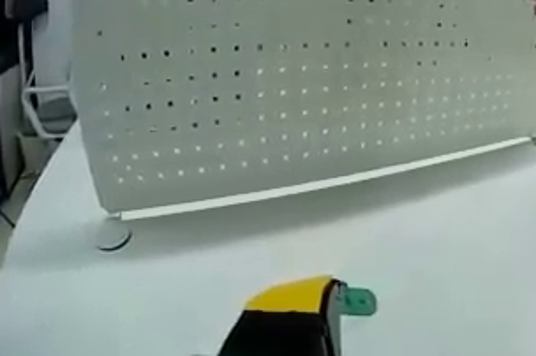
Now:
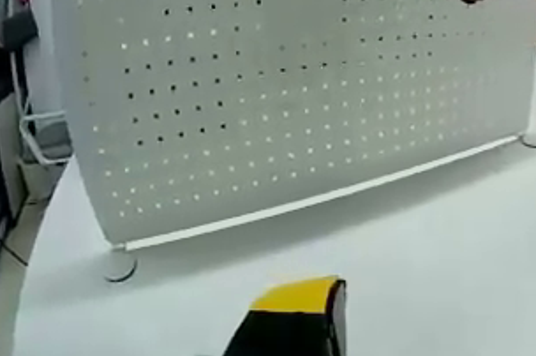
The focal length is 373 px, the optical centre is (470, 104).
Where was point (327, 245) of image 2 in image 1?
[334, 230]
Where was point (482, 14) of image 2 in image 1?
[502, 17]
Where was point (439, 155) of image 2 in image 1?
[453, 150]
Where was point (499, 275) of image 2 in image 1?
[514, 269]
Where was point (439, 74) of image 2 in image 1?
[459, 67]
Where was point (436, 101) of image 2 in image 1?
[454, 93]
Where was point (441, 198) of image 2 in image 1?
[454, 191]
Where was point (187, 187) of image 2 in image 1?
[193, 158]
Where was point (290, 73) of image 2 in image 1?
[311, 49]
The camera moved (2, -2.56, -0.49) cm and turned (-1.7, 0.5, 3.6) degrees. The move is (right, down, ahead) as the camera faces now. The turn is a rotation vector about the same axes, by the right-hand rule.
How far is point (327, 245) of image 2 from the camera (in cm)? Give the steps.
In image 1: (334, 230)
Lens distortion: too large to triangulate
Depth ≈ 37.4 cm
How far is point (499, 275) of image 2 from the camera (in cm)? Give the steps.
In image 1: (514, 269)
Lens distortion: too large to triangulate
Depth ≈ 35.5 cm
